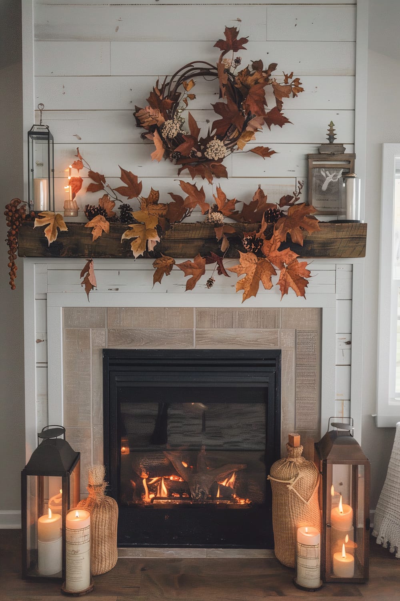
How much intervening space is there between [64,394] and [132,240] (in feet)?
2.47

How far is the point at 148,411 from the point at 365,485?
0.95 meters

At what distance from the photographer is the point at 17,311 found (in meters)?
2.26

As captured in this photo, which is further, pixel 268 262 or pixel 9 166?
pixel 9 166

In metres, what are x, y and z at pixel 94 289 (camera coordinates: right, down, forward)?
(-0.46, -0.05, 1.94)

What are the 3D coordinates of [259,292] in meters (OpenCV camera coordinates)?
(0.26, -0.03, 1.95)

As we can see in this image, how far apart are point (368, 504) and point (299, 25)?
1988mm

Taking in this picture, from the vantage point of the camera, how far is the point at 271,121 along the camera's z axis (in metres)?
1.86

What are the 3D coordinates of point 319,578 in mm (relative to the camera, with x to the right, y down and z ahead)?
(472, 1098, 1765)

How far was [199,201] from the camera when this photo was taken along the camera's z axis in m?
1.80

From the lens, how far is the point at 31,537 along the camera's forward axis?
1.78 m

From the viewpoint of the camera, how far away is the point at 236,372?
1.96 m

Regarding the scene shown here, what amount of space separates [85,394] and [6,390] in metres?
0.57

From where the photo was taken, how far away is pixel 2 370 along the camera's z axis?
2.27 m

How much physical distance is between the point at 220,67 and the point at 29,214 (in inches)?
39.0

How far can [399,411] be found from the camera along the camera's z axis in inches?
90.6

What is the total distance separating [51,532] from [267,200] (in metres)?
1.62

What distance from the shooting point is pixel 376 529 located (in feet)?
7.03

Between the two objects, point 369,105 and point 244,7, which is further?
point 369,105

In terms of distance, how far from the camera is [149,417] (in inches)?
79.5

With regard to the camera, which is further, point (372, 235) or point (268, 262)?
point (372, 235)
